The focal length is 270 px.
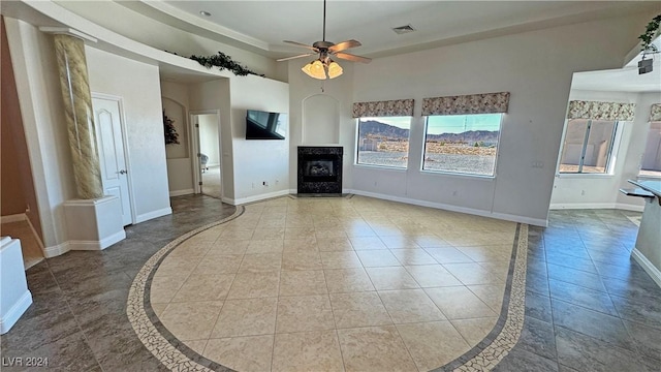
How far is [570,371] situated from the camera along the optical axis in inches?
77.0

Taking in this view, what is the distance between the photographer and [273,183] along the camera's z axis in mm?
7062

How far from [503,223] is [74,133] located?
699cm

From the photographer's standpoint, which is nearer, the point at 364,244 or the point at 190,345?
the point at 190,345

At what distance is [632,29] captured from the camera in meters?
4.14

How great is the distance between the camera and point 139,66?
4.62 meters

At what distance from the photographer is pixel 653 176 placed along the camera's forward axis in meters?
6.26

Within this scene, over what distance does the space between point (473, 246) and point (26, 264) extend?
19.2ft

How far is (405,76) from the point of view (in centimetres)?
632

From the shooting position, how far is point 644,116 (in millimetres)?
6102

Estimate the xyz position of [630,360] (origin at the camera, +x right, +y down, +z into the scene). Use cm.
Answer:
(226, 131, 207)

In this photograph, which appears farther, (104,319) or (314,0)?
(314,0)

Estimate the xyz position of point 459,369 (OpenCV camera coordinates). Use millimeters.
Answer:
(915, 1305, 1952)

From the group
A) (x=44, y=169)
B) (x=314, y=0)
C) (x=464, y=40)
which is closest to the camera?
(x=44, y=169)

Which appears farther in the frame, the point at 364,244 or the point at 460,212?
the point at 460,212

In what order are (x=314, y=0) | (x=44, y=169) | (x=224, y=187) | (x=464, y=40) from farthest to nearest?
(x=224, y=187)
(x=464, y=40)
(x=314, y=0)
(x=44, y=169)

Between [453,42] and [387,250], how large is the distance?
444 cm

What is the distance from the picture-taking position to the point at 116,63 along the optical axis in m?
4.27

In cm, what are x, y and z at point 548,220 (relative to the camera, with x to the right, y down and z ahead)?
(438, 69, 550)

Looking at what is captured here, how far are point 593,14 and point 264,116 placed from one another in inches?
236

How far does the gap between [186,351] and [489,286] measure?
300cm

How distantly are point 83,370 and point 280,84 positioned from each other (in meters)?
6.21

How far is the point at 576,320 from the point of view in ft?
8.20
